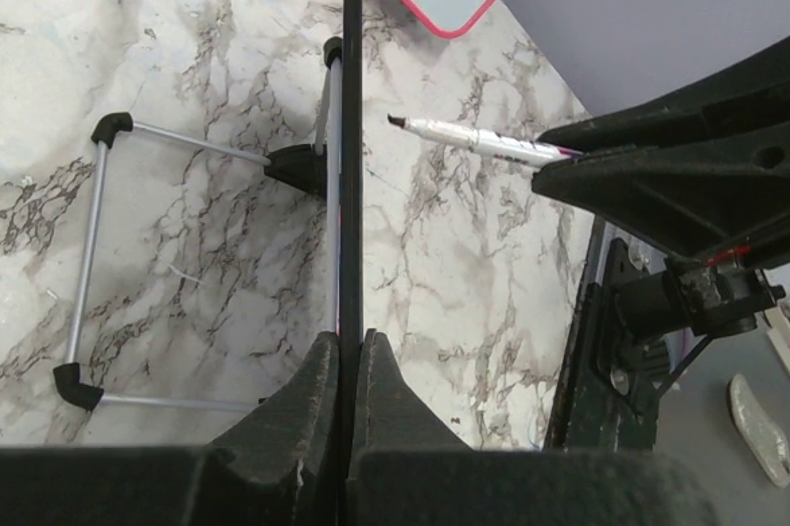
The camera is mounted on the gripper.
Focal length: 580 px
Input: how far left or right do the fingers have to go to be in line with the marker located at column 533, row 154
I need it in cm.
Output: 6.8 right
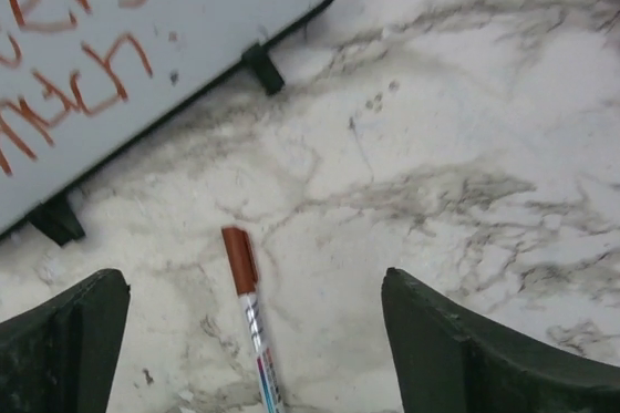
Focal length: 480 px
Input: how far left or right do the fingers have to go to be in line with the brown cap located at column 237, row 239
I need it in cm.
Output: 1.4 left
